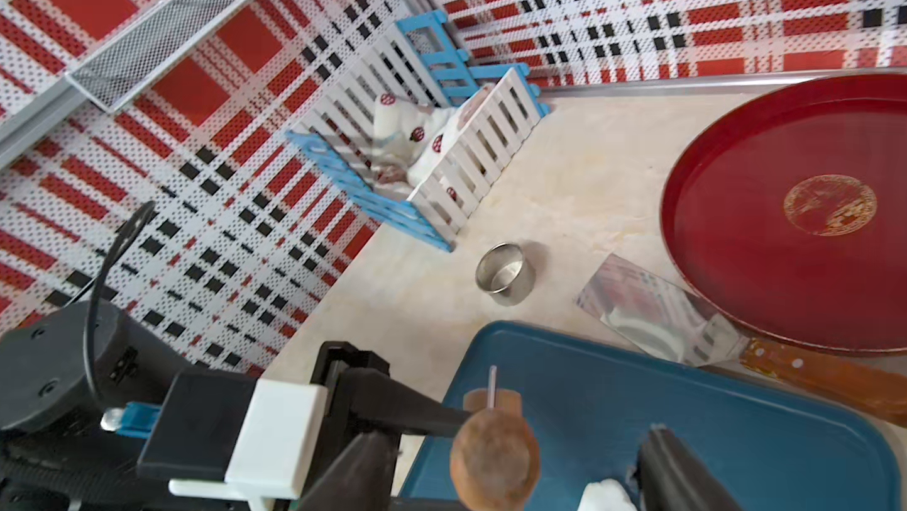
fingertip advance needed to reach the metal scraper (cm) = 28.6
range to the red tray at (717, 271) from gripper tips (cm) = 38.2
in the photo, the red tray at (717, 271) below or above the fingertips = above
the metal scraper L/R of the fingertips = right
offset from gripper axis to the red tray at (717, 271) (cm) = 20.5 right and 13.6 down
